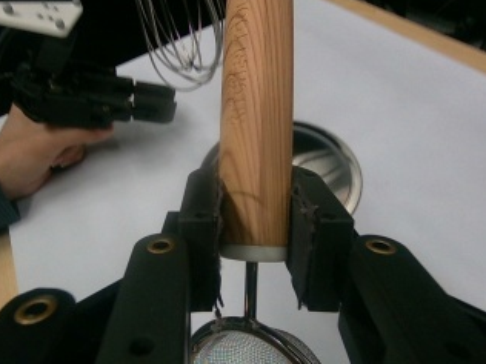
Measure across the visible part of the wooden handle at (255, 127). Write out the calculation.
Physical size ≈ 2.1 cm
Endpoints: (222, 127), (292, 128)
Size in the image = sqrt((292 - 222)^2 + (128 - 127)^2) = 70 px
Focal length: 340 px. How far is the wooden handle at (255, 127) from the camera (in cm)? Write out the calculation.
Distance = focal length * physical size / size in the image = 340 * 2.1 / 70 = 10.2 cm
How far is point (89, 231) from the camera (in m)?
0.31
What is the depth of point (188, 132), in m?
0.37
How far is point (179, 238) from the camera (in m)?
0.07
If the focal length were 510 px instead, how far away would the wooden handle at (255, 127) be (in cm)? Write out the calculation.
Distance = focal length * physical size / size in the image = 510 * 2.1 / 70 = 15.3 cm
